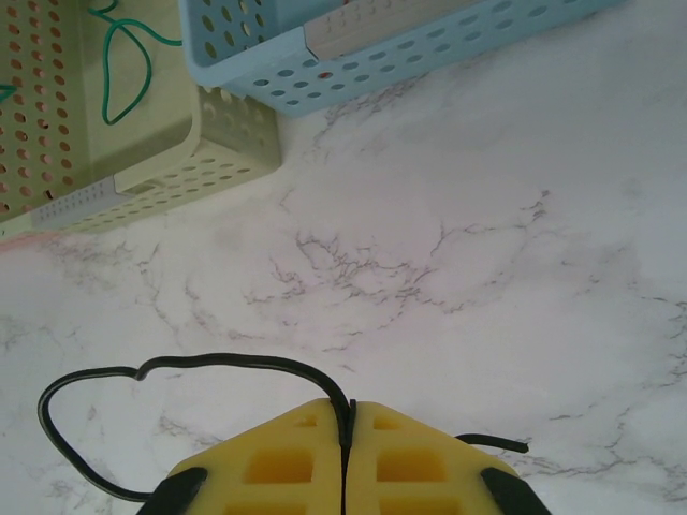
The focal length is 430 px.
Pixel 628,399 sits 19.1 centimetres from the camera.
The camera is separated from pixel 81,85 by 36.9 centimetres.
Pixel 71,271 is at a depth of 37.4 centimetres.
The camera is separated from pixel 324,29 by 17.0 centimetres.
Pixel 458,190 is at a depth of 22.9 centimetres.
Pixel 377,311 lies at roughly 24.6 centimetres from the camera.
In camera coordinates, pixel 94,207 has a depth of 24.3 centimetres.
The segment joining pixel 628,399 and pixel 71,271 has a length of 41.8 centimetres.
